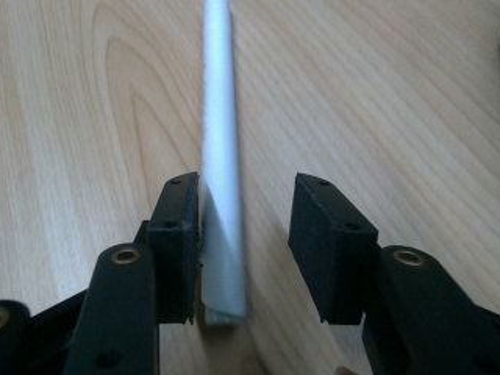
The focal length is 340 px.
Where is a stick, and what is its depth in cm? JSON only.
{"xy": [222, 196], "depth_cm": 11.5}
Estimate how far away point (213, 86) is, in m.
0.140
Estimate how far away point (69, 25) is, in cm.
16.9
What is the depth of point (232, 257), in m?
0.107
